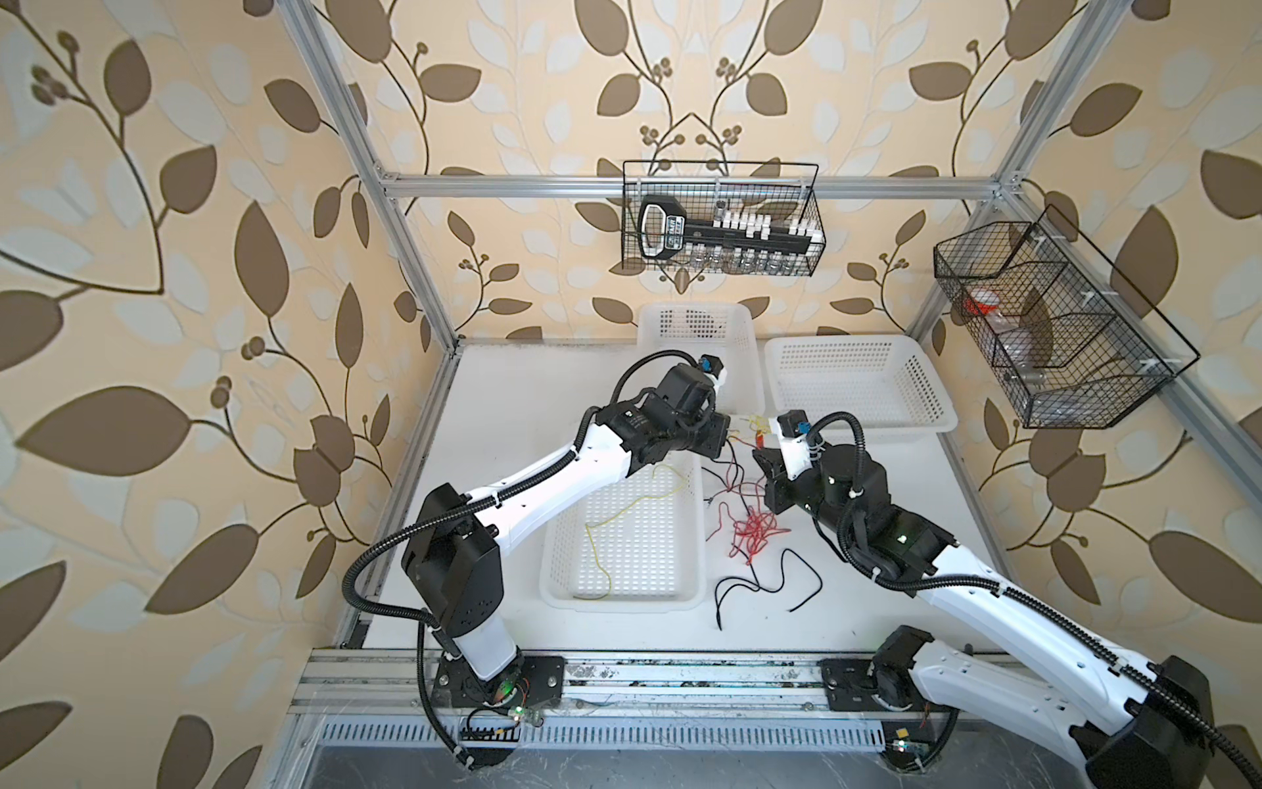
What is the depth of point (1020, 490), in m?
0.904
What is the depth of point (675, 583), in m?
0.853
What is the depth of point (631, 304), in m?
1.173
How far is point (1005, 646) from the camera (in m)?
0.479
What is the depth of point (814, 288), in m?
1.135
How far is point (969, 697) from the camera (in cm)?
56.6
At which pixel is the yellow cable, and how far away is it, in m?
(672, 492), 0.949 m
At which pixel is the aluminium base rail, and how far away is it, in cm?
(748, 685), 76.3 cm
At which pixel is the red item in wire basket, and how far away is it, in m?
(984, 309), 0.825 m
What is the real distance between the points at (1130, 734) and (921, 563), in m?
0.190
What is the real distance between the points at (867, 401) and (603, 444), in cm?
79.0
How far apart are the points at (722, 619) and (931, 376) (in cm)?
66.6
